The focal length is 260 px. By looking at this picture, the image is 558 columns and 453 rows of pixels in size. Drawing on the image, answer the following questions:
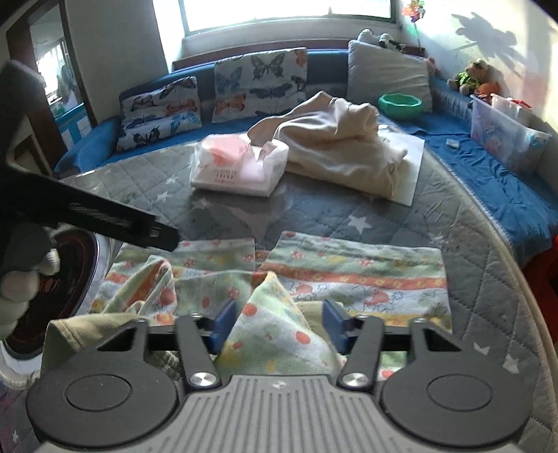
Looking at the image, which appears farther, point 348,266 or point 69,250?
point 69,250

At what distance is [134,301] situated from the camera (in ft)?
0.624

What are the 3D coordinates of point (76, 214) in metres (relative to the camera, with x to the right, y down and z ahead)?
(-0.120, -0.016, 0.119)

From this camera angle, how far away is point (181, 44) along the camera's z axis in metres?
1.690

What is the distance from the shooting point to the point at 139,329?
7.6 cm

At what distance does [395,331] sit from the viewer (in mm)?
84

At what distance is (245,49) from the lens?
1619 millimetres

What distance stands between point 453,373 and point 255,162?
0.895 feet

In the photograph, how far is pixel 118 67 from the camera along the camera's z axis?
4.453 feet

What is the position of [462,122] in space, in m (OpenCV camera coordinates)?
(1.081, -0.696, 1.120)

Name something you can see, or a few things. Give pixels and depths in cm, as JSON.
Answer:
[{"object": "grey quilted worktop", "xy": [401, 209], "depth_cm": 27.3}, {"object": "green bowl", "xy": [400, 105], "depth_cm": 114.4}, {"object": "grey pillow", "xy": [387, 71], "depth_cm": 130.7}]

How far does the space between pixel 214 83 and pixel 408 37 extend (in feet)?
5.824

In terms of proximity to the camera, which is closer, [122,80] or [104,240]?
[104,240]

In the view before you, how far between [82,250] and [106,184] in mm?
182

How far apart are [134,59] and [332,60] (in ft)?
4.728

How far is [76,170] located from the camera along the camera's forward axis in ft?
3.576

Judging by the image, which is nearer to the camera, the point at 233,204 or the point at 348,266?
the point at 348,266

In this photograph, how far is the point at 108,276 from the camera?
9.60 inches
